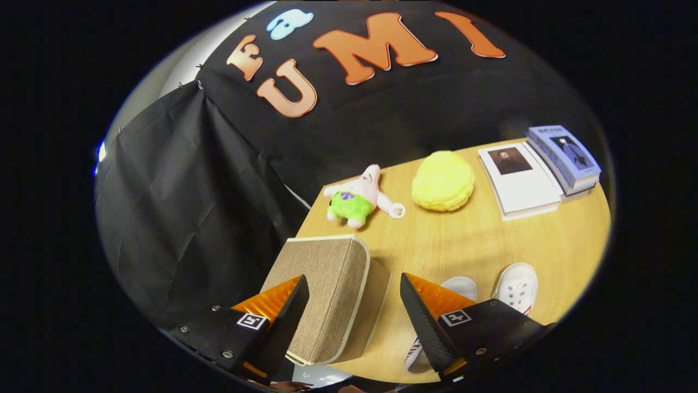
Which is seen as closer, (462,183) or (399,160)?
(462,183)

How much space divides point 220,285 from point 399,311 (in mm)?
958

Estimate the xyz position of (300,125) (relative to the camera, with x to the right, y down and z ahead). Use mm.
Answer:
(-264, -449, 788)

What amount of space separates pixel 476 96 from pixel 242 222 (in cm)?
132.6

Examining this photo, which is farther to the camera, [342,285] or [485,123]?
[485,123]

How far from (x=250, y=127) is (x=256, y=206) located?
568mm

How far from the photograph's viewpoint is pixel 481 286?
24.8 cm

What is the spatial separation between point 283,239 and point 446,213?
1021 mm

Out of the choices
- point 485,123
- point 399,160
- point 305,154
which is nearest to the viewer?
point 485,123

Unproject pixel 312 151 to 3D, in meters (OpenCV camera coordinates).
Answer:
(-0.223, -0.323, 0.910)

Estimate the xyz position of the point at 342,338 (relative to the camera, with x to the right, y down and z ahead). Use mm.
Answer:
(-17, 244, 205)

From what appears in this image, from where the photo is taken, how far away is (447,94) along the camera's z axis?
18.10 inches

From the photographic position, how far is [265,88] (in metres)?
0.630

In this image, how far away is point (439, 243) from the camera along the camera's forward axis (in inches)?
15.04

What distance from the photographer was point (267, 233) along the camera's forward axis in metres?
1.025

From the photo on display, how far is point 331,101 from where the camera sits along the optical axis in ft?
2.097

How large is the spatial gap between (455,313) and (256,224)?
44.00 inches

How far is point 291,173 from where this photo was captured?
3.641 ft

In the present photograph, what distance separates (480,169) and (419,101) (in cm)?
35.8

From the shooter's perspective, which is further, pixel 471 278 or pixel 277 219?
pixel 277 219

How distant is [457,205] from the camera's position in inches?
14.83

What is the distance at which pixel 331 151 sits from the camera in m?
0.874

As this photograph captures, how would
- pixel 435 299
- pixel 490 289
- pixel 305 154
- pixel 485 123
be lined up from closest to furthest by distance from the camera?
pixel 435 299 → pixel 490 289 → pixel 485 123 → pixel 305 154
